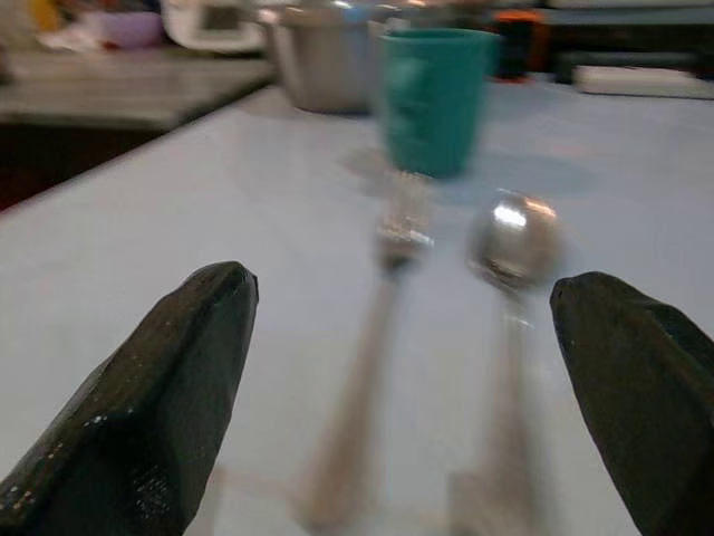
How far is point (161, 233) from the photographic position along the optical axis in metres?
0.272

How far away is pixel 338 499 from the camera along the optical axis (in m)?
0.131

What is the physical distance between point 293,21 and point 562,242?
0.352m

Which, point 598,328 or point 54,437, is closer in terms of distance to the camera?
point 54,437

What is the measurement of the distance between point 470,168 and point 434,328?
198 millimetres

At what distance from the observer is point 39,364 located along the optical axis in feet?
0.592

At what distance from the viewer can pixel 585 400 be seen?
8.9 cm

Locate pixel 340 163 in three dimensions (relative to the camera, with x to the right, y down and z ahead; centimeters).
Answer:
(-1.2, -8.1, 36.8)

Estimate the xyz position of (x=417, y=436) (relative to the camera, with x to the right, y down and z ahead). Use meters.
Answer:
(0.020, 0.057, 0.149)

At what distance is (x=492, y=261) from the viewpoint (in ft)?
0.724

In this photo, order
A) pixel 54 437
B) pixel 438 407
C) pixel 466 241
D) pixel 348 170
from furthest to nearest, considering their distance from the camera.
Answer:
pixel 348 170
pixel 466 241
pixel 438 407
pixel 54 437

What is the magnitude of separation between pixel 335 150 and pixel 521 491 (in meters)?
0.320

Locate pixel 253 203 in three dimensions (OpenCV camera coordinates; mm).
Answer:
(-69, -40, 307)

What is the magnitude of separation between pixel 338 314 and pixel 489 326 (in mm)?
65

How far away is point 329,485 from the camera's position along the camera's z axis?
0.135 m

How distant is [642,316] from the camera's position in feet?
0.246

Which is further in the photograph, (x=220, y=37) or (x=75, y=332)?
(x=220, y=37)

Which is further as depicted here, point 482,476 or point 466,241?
point 466,241

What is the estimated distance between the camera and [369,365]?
0.175 meters

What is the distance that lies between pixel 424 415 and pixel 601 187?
0.244 meters

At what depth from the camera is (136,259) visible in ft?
0.810

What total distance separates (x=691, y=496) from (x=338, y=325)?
14.4cm

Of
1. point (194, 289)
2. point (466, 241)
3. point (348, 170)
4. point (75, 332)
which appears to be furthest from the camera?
point (348, 170)
